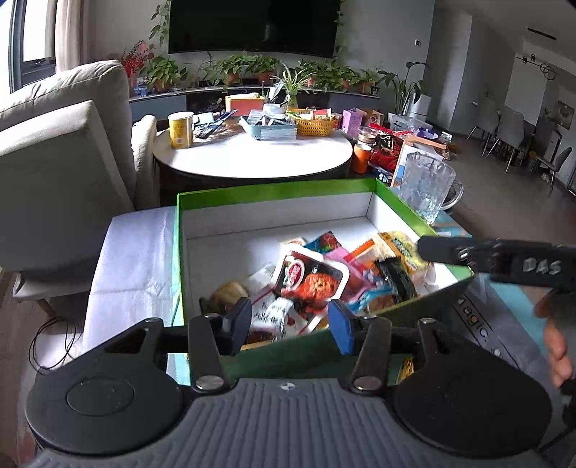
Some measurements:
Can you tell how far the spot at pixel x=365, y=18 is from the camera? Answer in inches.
81

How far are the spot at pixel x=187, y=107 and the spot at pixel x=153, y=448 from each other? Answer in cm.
244

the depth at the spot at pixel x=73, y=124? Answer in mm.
291

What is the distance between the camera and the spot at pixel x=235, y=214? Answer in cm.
34

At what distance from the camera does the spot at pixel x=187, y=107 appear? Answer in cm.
200

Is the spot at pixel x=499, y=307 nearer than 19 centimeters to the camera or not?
no

